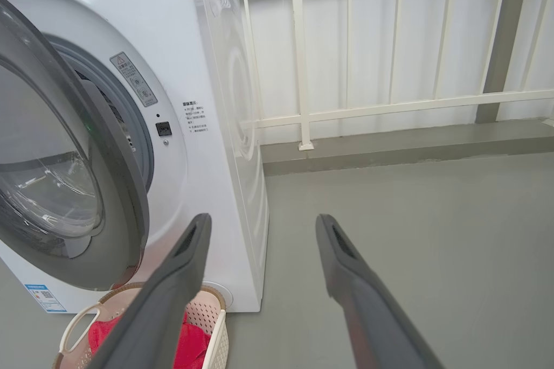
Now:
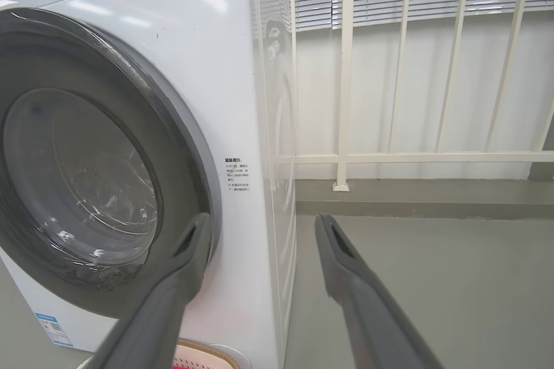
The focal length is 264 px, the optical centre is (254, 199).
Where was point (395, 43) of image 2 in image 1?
[344, 0]
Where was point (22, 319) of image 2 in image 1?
[11, 300]
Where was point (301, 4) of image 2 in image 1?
out of view
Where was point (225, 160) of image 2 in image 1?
[183, 104]
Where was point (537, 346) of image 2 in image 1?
[476, 256]
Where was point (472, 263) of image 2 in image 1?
[424, 198]
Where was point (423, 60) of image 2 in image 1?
[372, 15]
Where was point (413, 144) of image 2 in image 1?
[369, 98]
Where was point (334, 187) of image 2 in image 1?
[300, 147]
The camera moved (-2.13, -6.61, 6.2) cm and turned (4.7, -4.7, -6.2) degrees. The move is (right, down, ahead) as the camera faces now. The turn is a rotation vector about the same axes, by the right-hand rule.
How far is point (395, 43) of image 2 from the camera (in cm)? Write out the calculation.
Same point in image 1: (344, 0)
Lens distortion: small
Without the rotation = (344, 0) rotated by (-4.7, 4.7, 6.2) degrees = (383, 38)
Shift in x = 383 - 395 = -12 px
Pixels from centre = 383 - 254 = 129 px
Depth = (focal length * move right - pixels from centre * move ahead) / shift = (264 * (-2.13) - 129 * 6.2) / (-12) = (-562.32 - 799.8) / (-12) = -1362.12 / (-12) = 113.5 cm
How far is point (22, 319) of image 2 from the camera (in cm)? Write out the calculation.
Same point in image 1: (11, 300)
Lens distortion: too large to triangulate
Depth by eye: about 81.8 cm
